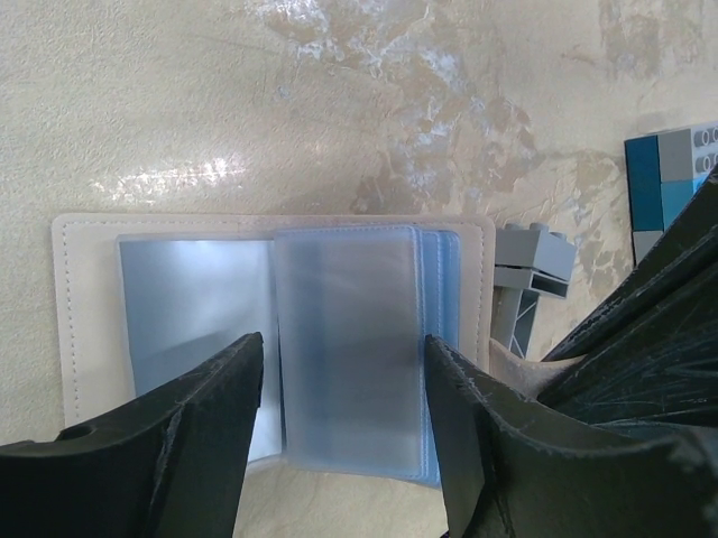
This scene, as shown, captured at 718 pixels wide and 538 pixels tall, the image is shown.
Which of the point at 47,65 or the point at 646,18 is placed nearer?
the point at 47,65

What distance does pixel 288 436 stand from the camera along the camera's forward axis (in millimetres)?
170

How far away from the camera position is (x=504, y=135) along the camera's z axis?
0.237 meters

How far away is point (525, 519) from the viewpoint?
2.37 inches

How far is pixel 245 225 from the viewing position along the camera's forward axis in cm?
16.9

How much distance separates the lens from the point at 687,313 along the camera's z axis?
97mm

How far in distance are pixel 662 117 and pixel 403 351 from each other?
0.302 meters

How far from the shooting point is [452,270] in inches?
5.76

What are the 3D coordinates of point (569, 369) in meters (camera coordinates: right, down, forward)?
(0.056, 0.026, 0.119)

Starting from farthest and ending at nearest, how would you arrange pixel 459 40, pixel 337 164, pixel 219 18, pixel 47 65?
pixel 459 40 > pixel 337 164 > pixel 219 18 > pixel 47 65

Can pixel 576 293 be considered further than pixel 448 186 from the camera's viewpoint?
Yes

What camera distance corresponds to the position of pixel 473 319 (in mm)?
146

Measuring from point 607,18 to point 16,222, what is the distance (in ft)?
1.094

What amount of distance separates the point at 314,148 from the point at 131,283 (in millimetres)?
87

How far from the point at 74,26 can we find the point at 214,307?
0.100 m

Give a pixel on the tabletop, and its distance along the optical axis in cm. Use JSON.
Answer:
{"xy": [337, 90], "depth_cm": 18.4}

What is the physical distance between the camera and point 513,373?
13.3cm

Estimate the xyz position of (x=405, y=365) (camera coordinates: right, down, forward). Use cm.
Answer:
(1.4, 3.3, 15.4)
